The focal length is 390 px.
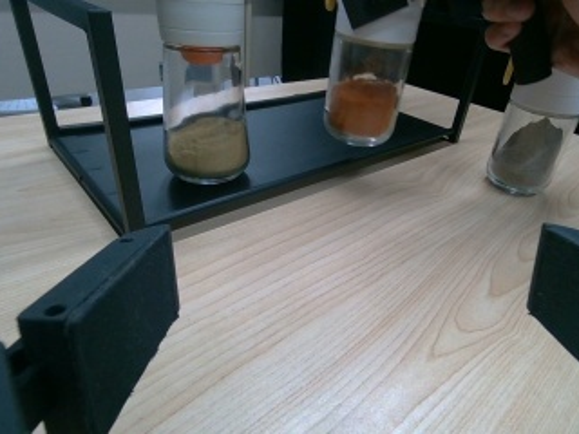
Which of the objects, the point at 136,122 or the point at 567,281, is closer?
the point at 567,281

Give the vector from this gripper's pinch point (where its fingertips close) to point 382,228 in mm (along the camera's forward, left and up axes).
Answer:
(220, -65, -2)

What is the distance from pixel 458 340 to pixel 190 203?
0.22 metres

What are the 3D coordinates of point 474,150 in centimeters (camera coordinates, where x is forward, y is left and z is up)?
(51.2, -24.8, 8.8)

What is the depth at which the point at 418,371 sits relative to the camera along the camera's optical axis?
0.21m

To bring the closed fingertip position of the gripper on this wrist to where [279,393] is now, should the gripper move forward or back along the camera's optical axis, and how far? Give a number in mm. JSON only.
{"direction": "forward", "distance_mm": 82}

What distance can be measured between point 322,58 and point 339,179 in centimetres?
103.0

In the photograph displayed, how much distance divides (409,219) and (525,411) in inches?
7.22

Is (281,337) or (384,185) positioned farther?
(384,185)

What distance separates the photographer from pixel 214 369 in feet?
0.67

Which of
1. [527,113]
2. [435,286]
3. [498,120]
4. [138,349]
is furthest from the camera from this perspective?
[498,120]

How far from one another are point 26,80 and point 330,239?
1.53 metres

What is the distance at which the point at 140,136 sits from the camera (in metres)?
0.44

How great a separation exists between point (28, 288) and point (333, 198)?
24.6 centimetres

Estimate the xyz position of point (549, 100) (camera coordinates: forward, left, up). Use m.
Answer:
(0.349, -0.240, 0.108)

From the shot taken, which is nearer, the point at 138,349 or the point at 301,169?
the point at 138,349

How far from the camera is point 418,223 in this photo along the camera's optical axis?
34.3cm

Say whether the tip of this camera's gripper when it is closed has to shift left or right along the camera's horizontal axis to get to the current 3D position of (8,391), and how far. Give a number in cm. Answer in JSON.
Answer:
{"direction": "left", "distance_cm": 5.0}

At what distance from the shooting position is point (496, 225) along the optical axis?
351 millimetres

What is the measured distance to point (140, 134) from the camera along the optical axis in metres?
0.44

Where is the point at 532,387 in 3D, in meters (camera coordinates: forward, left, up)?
(0.205, -0.132, -0.093)

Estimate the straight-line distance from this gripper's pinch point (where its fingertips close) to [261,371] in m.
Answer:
0.12

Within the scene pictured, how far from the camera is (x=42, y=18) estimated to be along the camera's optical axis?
1.34m

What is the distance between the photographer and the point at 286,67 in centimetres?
150.1

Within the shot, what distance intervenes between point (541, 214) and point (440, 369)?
249 millimetres

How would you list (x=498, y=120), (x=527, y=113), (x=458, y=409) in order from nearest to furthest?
(x=458, y=409) < (x=527, y=113) < (x=498, y=120)

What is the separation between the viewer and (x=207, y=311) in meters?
0.24
